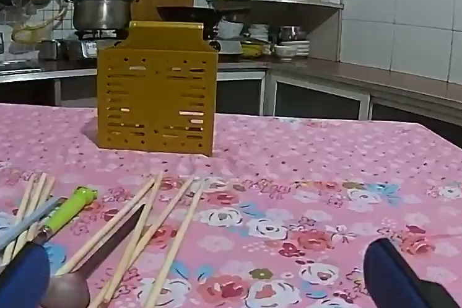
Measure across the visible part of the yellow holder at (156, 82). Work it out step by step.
Real size ≈ 15.0 cm
Opposite edges: (97, 84), (216, 89)
Apparent size = sqrt((216 - 97)^2 + (89 - 84)^2) = 119 px
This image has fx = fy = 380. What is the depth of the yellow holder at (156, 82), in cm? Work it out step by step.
Depth = focal length * real size / apparent size = 380 * 15.0 / 119 = 47.9 cm
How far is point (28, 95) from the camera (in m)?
1.237
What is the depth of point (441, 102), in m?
0.983
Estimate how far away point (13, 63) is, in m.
1.421
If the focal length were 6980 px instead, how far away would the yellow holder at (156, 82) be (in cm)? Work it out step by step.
Depth = focal length * real size / apparent size = 6980 * 15.0 / 119 = 879.8 cm
